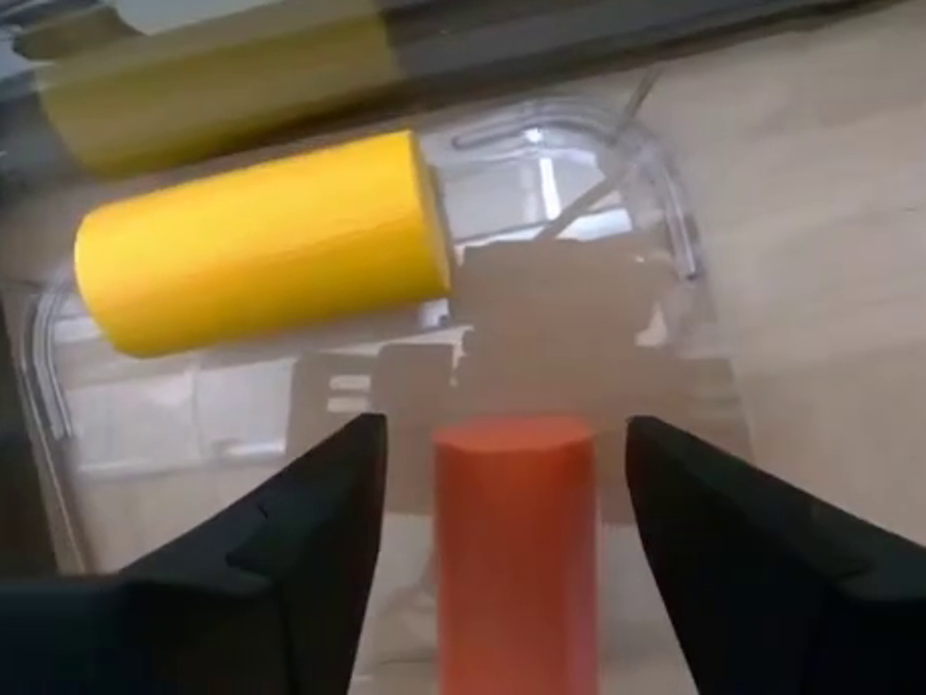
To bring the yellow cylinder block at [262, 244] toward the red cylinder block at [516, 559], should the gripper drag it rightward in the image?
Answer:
Yes
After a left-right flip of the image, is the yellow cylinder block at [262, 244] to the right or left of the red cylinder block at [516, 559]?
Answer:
Right
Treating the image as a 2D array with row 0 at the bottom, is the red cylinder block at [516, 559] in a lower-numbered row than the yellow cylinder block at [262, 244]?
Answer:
Yes
